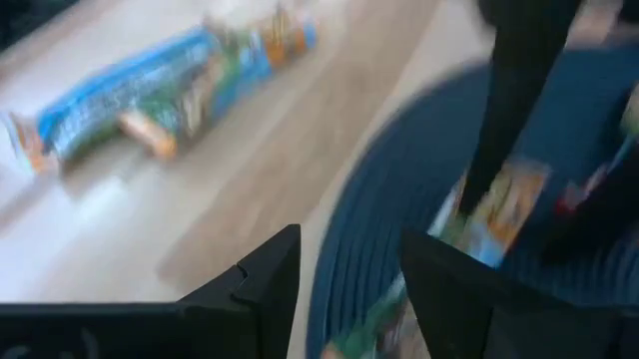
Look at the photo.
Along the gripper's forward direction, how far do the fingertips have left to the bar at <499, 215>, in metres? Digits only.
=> 0.032
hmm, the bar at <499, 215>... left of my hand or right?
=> right
